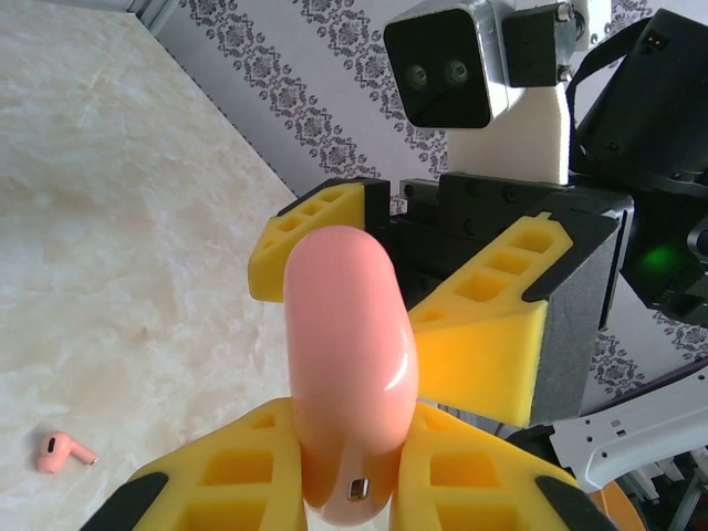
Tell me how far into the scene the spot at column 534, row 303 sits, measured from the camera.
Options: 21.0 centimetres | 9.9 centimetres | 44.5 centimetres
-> 9.9 centimetres
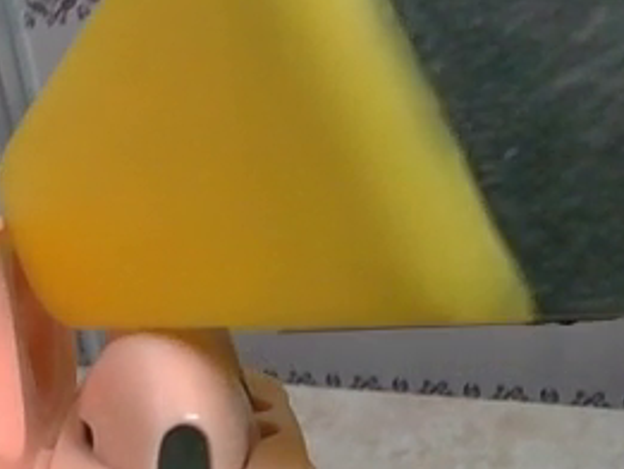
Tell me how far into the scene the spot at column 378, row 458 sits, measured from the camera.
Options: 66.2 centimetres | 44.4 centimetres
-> 66.2 centimetres
